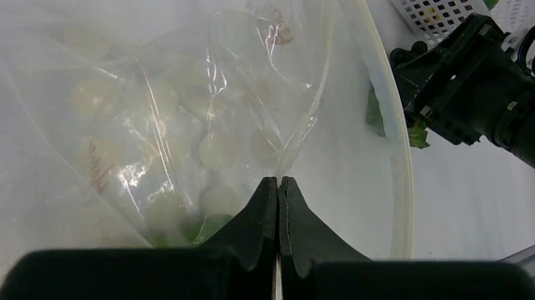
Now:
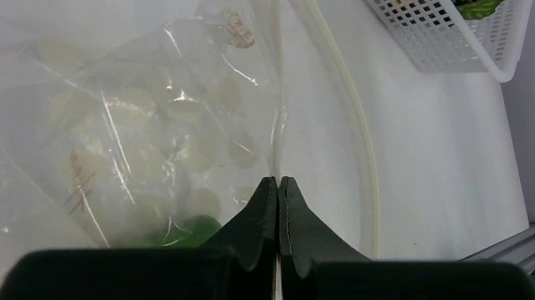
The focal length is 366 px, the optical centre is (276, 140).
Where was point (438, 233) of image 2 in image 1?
[456, 242]
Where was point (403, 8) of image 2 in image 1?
[428, 7]
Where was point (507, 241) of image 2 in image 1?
[525, 251]
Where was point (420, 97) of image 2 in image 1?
hidden
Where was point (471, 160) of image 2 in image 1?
[490, 166]
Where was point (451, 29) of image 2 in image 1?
hidden
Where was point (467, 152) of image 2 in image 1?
[487, 158]
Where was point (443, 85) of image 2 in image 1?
hidden
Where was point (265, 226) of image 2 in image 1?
on the gripper
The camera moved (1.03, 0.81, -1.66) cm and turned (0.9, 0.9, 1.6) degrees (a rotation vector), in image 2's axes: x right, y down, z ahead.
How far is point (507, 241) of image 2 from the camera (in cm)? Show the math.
Match in image 1: (525, 251)
Lens distortion: small
Corrected for the turn = (525, 251) rotated by (-0.9, -0.9, -1.6) degrees = (521, 249)
Shift in x = 521 − 507 = 14 px
Pixels from centre = 521 − 276 = 245 px
Depth = (focal length × move right − pixels from centre × move ahead) / shift = (366 × 1.03 − 245 × (-1.66)) / 14 = (376.98 − (-406.7)) / 14 = 783.68 / 14 = 56.0 cm
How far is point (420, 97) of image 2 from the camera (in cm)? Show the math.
Match in image 1: hidden, so can't triangulate
Estimated depth ≈ 49.9 cm
